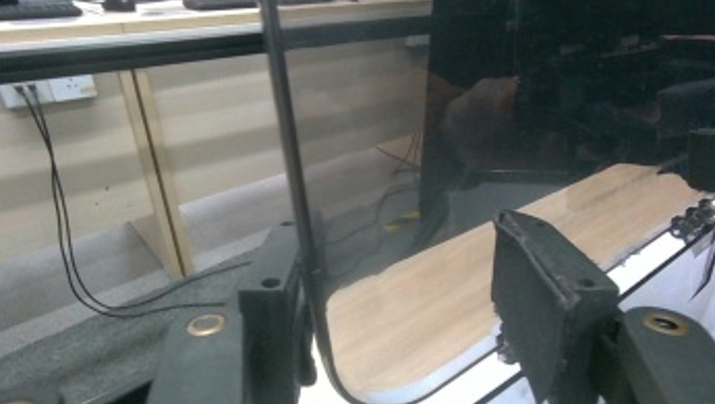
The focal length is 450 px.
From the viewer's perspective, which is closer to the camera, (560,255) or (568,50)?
(560,255)

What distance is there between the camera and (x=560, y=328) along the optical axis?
73 millimetres

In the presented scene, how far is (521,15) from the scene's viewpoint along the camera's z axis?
10.7 centimetres

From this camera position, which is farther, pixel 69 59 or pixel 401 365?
pixel 69 59

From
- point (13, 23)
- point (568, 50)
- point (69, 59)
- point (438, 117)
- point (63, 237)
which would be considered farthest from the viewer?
point (63, 237)

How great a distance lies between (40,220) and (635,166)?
1247 mm

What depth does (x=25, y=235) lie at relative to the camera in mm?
1068

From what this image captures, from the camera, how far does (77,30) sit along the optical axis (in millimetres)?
966

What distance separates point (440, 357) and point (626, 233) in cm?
10.3

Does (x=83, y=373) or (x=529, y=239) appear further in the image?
(x=83, y=373)

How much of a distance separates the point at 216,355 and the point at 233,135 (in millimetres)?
1332

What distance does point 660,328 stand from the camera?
0.217ft

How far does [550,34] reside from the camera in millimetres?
118

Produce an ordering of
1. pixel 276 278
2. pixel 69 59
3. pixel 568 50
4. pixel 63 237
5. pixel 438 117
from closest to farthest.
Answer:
pixel 276 278 → pixel 438 117 → pixel 568 50 → pixel 69 59 → pixel 63 237

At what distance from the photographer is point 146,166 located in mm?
1197

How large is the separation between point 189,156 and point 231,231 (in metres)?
0.416

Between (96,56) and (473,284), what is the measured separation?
2.572ft

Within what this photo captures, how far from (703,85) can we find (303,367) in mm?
201

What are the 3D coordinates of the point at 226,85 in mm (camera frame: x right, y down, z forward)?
(-361, -320, 1264)

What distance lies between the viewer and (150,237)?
4.735ft

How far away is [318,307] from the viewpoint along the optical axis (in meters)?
0.089

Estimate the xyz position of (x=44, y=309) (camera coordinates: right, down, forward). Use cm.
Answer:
(-88.1, 30.4, 126.2)

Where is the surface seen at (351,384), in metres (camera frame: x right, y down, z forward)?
(-0.001, 0.042, 0.101)
